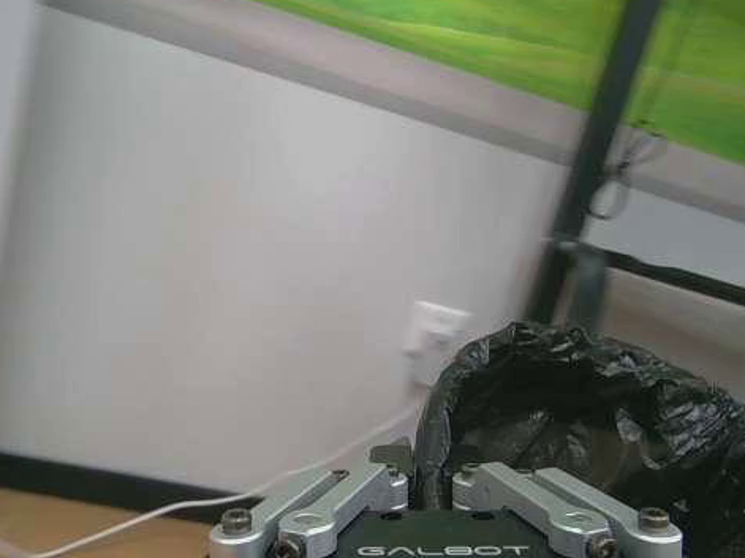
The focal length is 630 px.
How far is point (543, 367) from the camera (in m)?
0.270
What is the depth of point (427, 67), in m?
0.884
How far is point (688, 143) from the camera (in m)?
0.969
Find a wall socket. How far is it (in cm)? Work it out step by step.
Pixel: (437, 332)
Endpoints: (423, 385), (443, 307)
Size in pixels = sqrt((443 - 423)^2 + (385 - 307)^2) = 81 px
Actual size ≈ 12.5 cm
Depth = focal length * actual size / size in pixels = 630 * 12.5 / 81 = 97.2 cm
